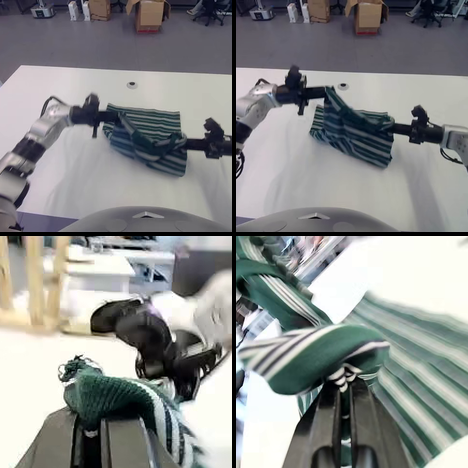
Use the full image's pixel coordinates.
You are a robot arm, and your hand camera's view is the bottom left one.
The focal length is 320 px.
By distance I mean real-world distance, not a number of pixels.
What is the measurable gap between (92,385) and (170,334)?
297mm

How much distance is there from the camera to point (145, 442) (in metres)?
0.07

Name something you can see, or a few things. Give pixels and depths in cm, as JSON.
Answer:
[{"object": "T-shirt", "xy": [119, 396], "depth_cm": 8.0}]

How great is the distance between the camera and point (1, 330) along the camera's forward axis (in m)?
0.86

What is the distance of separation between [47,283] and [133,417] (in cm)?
75.9

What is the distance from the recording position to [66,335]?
871 millimetres

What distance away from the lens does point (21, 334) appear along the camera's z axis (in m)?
0.84

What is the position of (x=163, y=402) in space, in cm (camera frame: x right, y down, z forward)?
(1.3, 1.4, 9.1)

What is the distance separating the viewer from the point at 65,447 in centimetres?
6.7

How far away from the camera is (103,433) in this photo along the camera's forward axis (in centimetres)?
7.1

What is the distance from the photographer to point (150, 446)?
6.8 centimetres

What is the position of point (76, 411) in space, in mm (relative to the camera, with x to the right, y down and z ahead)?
(-10, 15, 79)

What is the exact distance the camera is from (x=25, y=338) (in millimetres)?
819

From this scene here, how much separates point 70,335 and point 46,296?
12.7 centimetres

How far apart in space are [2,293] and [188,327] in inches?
24.61
